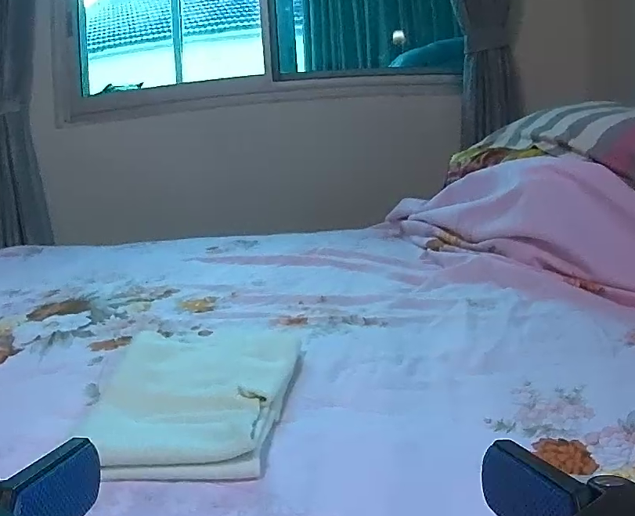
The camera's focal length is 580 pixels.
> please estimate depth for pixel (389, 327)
approximately 76.9 cm
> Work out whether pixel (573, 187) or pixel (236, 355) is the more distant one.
pixel (573, 187)
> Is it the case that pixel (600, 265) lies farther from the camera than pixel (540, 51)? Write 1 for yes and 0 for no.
0
